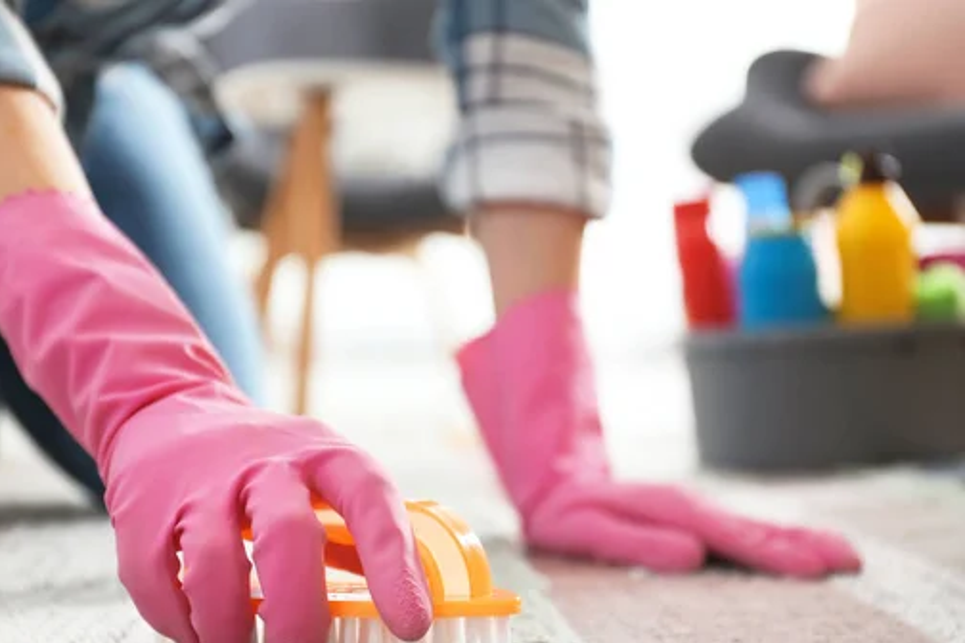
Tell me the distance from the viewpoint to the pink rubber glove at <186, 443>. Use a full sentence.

The pink rubber glove at <186, 443> appears at a camera distance of 3 ft.

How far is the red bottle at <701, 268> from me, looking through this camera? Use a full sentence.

The camera sees the red bottle at <701, 268> at a depth of 5 ft.

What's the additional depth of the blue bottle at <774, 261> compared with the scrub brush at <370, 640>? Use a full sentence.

The blue bottle at <774, 261> is farther from the camera than the scrub brush at <370, 640> by 2 ft.

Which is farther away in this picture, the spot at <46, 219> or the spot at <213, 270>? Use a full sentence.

Of the spot at <46, 219> and the spot at <213, 270>, the more distant from the viewpoint is the spot at <213, 270>.

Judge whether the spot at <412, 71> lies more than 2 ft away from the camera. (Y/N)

Y.

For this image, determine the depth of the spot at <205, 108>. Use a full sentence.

The distance between the lens and the spot at <205, 108> is 5 ft.

